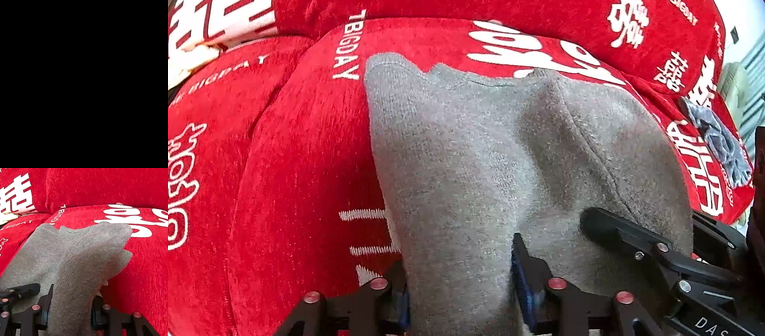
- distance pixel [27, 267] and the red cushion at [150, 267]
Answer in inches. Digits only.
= 8.8
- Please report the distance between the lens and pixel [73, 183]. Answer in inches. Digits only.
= 14.4
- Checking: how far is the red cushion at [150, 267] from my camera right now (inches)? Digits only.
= 6.9
